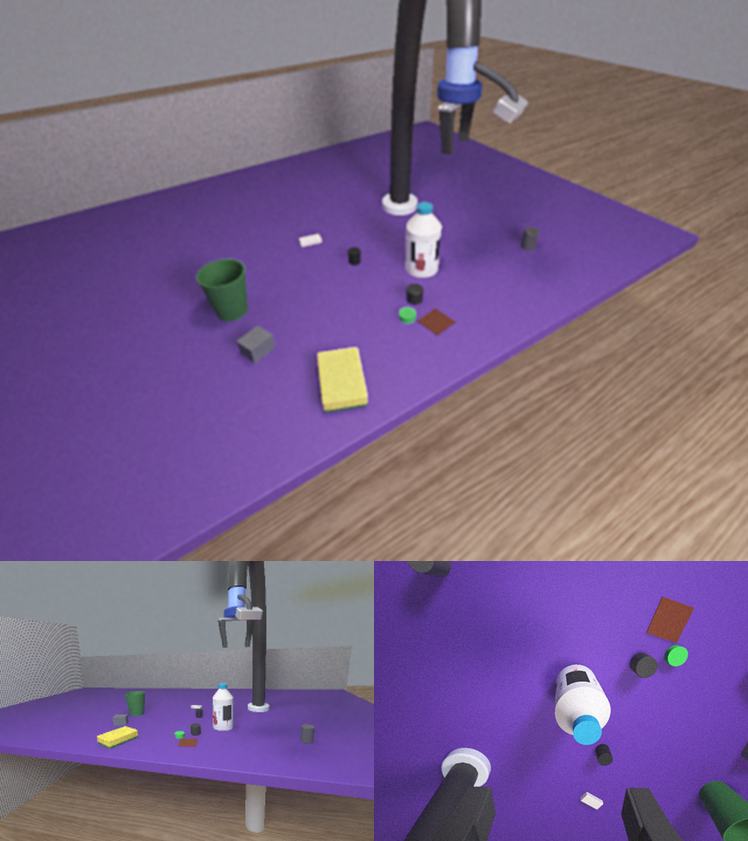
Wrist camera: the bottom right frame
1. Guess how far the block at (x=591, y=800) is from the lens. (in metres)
Depth: 0.457 metres.
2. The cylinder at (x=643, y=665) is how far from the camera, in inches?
Somewhere near 12.4 inches.
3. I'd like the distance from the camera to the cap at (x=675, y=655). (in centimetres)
I'd estimate 32.6 centimetres.
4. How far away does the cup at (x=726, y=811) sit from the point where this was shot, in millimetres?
About 391 millimetres.
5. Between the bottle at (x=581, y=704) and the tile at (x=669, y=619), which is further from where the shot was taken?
My answer is the tile.
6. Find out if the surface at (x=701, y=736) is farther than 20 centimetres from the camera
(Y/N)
Y
